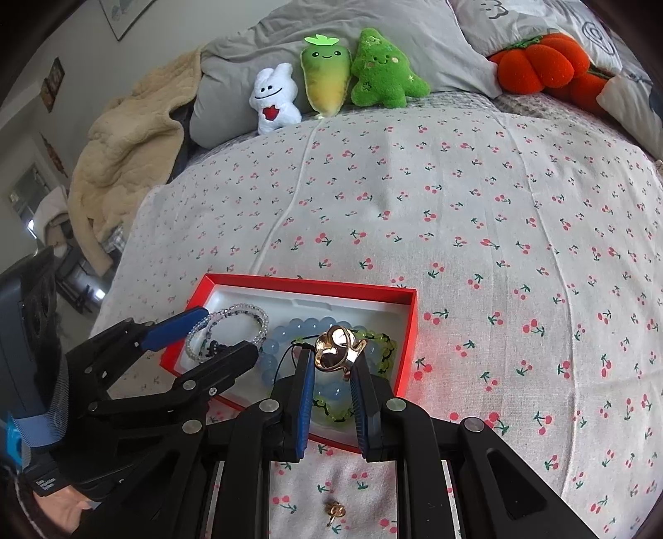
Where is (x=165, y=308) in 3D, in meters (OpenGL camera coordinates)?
(-0.218, -0.022, -0.283)

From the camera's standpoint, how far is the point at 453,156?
0.822ft

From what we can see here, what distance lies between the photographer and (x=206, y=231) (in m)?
0.347

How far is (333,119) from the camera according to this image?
1.201 feet

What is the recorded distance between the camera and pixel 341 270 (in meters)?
0.225

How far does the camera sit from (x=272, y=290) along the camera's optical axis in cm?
18.9

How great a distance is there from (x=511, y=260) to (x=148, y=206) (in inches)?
31.47

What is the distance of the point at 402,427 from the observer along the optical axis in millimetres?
68

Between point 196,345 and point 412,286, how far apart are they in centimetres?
18.3

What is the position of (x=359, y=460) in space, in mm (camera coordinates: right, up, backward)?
(18, -110, -140)

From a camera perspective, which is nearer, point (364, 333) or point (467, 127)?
point (364, 333)

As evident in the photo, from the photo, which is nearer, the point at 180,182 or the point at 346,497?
the point at 346,497

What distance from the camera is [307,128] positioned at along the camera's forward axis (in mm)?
374

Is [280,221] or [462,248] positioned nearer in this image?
[462,248]

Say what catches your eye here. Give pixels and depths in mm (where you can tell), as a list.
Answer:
- gold ring (338, 348)
- box (410, 331): 126 mm

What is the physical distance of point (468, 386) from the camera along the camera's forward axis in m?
0.144

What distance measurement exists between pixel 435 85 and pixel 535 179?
412 mm

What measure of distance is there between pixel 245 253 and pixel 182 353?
143mm
